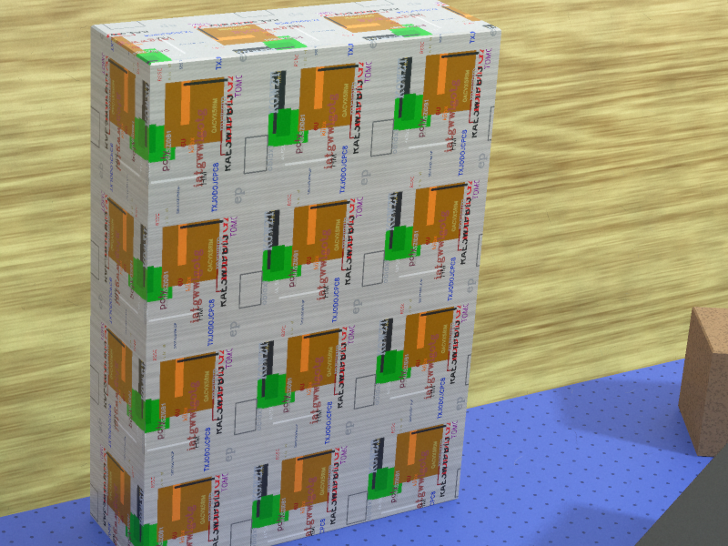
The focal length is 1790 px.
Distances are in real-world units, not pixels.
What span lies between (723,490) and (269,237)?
212mm

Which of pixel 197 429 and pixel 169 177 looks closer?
pixel 169 177

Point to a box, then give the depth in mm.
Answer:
[283,267], 740 mm

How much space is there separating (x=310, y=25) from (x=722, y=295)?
2.637 feet

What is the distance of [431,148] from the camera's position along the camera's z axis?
75.7 cm

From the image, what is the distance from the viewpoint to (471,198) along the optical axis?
0.778m

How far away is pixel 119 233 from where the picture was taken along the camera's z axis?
2.381ft

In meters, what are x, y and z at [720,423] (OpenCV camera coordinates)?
(0.177, 0.075, 0.887)

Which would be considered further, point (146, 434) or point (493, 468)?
point (493, 468)

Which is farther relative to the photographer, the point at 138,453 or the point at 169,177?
the point at 138,453

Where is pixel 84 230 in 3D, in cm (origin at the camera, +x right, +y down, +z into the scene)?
(-17.7, -2.7, 113.2)

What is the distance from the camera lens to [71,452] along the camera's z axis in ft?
3.899

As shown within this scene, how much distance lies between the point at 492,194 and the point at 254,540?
560 mm

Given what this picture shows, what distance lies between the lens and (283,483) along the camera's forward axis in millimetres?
782

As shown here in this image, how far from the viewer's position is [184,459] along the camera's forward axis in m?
0.750

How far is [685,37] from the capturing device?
134.1 centimetres

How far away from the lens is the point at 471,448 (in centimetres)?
88.9

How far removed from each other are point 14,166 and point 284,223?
0.404 metres
